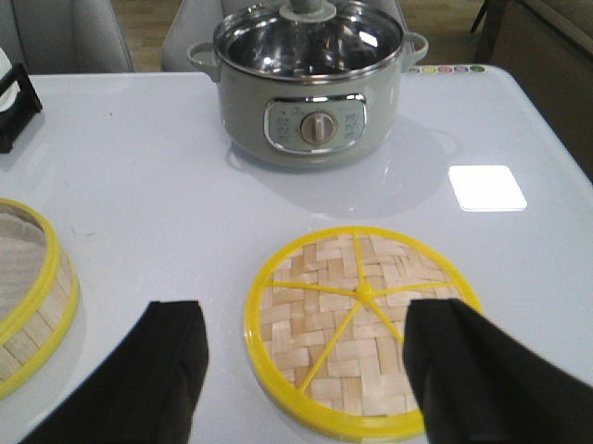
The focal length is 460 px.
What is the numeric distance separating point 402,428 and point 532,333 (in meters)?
0.17

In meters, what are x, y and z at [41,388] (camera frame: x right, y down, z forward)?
(-0.216, 0.152, 0.395)

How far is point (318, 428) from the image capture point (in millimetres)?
356

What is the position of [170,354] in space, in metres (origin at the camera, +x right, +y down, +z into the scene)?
(-0.024, 0.028, 0.090)

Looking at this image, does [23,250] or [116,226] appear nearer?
[23,250]

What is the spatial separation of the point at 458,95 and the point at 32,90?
2.162 ft

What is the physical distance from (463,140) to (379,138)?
0.14 m

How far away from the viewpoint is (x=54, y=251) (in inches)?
16.64

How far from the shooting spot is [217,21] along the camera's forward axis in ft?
2.85

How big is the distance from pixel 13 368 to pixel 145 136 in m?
0.37

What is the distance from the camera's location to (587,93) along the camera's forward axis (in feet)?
3.75

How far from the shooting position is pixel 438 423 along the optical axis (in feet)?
0.29

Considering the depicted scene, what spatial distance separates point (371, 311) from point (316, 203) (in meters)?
0.19

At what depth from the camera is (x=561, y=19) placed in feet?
4.08

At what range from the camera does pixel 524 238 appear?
0.52m

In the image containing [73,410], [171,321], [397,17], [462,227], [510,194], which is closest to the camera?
[73,410]

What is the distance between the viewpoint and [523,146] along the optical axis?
0.64m

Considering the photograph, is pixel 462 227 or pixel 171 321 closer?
pixel 171 321

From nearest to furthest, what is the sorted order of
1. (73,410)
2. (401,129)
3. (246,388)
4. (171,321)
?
(73,410) < (171,321) < (246,388) < (401,129)

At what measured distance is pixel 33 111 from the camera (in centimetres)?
70.4

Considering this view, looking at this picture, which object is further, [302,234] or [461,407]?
[302,234]

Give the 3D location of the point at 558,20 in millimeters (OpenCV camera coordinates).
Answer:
(722, -520, 1254)

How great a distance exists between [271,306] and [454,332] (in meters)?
0.34
